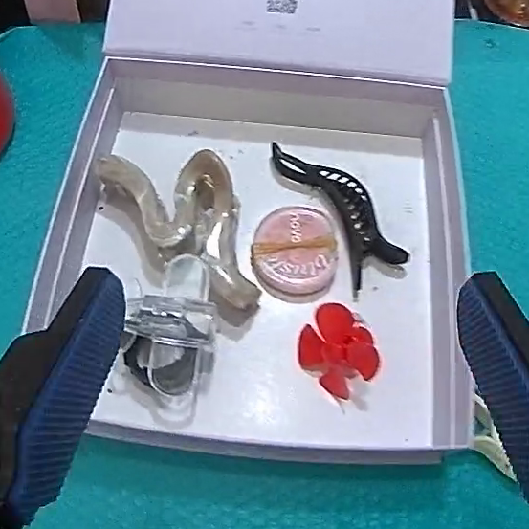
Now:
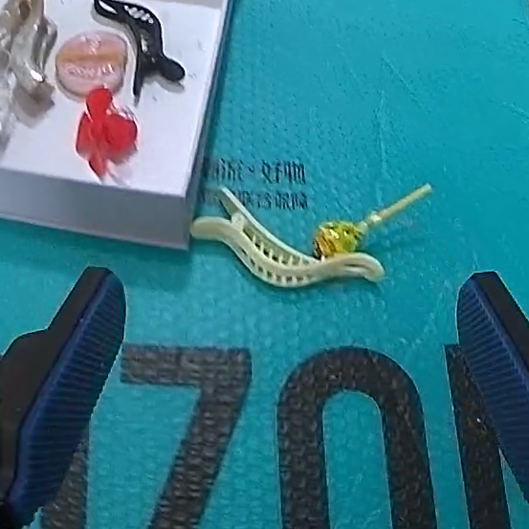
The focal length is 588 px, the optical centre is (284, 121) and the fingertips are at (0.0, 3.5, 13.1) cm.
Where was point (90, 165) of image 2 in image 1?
[324, 387]
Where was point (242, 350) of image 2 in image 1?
out of view
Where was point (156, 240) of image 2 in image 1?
[409, 460]
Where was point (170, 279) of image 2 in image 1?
[430, 497]
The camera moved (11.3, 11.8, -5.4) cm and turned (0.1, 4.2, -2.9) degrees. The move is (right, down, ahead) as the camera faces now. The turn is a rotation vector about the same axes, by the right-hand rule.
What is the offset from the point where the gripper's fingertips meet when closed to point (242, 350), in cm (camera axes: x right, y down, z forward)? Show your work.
Same point in image 1: out of view, so can't triangulate
Estimated depth: about 30.3 cm
Right of the camera: about -2.3 cm
Down from the camera: about 12.5 cm
From the fingertips = (right, down, depth) - fingertips = (-2.3, 12.5, 30.3) - (0.0, 3.5, 13.1) = (-2.3, 9.0, 17.2) cm
Would closing now pinch that exact spot? no
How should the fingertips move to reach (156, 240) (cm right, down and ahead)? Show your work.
Same point in image 1: (409, 460)
Lens distortion: too large to triangulate
Estimated depth: about 32.8 cm
Right of the camera: about -7.4 cm
Down from the camera: about 6.8 cm
From the fingertips = (right, down, depth) - fingertips = (-7.4, 6.8, 32.8) - (0.0, 3.5, 13.1) = (-7.4, 3.3, 19.7) cm
Would closing now pinch that exact spot? no
